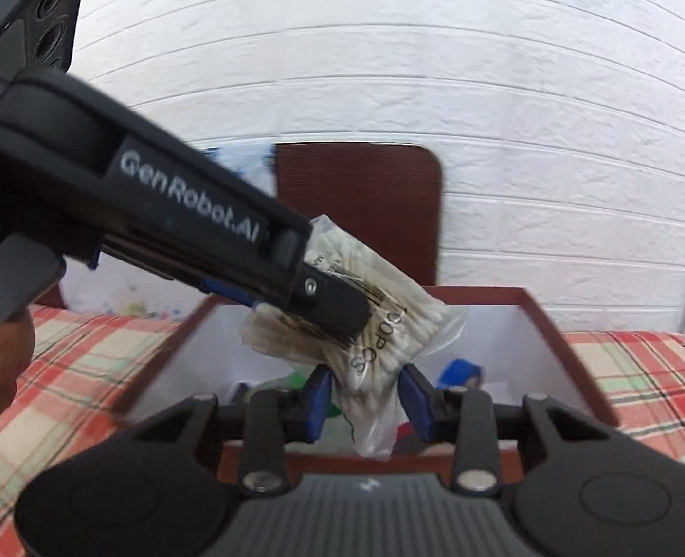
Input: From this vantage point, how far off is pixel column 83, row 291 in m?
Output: 0.551
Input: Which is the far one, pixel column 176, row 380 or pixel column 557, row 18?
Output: pixel column 557, row 18
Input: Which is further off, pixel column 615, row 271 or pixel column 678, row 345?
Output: pixel column 615, row 271
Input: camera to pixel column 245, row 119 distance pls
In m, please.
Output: 0.450
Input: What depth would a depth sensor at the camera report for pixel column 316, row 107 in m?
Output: 0.434
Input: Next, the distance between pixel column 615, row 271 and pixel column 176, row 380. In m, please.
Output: 0.576
